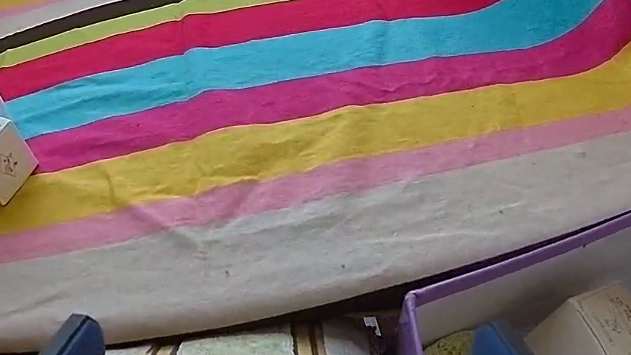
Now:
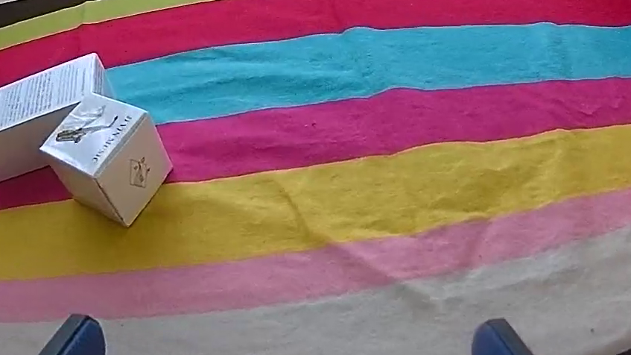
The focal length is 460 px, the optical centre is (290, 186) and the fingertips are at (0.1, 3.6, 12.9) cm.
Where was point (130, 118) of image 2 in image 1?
[0, 126]
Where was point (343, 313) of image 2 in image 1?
[127, 252]
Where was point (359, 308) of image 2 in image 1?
[139, 249]
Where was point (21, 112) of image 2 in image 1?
out of view
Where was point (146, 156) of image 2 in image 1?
[13, 153]
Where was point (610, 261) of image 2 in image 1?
[378, 208]
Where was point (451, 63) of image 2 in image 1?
[266, 66]
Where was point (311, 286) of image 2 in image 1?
[110, 235]
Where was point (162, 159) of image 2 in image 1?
[27, 155]
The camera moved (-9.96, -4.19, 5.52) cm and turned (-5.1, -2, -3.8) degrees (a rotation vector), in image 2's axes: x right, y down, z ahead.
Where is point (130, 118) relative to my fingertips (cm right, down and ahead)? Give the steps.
Match in image 1: (0, 126)
Lens distortion: too large to triangulate
Depth by eye ≈ 19.0 cm
Right of the camera ≈ -6.9 cm
Down from the camera ≈ -2.9 cm
From the fingertips = (right, down, depth) - fingertips = (-6.9, -2.9, 19.0) - (0.1, 3.6, 12.9) = (-7.0, -6.5, 6.1) cm
Is that point where the fingertips would close? no
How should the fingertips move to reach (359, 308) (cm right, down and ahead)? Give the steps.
Match in image 1: (139, 249)
Lens distortion: small
With the camera's turn undone = (139, 249) rotated by (5.1, 2, 3.8) degrees = (155, 198)
Shift in x = 155 - 359 = -204 px
Pixels from centre = 155 - 290 = -135 px
Depth = (focal length × move right - pixels from centre × move ahead) / shift = (460 × (-9.96) - (-135) × 5.52) / (-204) = (-4581.6 - (-745.2)) / (-204) = -3836.4 / (-204) = 18.8 cm
Right of the camera ≈ 2.9 cm
Down from the camera ≈ 5.2 cm
From the fingertips = (right, down, depth) - fingertips = (2.9, 5.2, 18.8) - (0.1, 3.6, 12.9) = (2.8, 1.6, 5.9) cm
Is that point where the fingertips would close? no
